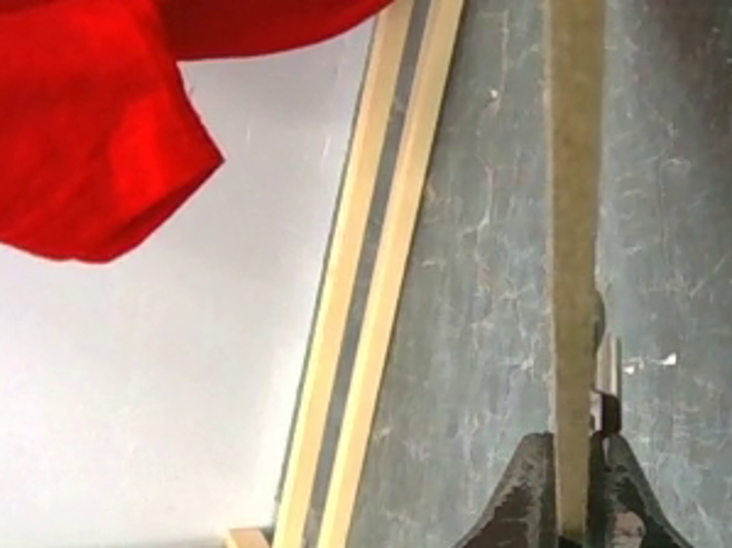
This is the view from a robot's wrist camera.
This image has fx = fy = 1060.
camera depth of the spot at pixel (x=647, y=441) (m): 0.40
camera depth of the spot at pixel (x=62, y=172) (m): 0.38
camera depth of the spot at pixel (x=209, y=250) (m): 0.69
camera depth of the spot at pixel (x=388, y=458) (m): 0.60
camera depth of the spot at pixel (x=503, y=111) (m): 0.52
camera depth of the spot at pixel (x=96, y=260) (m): 0.40
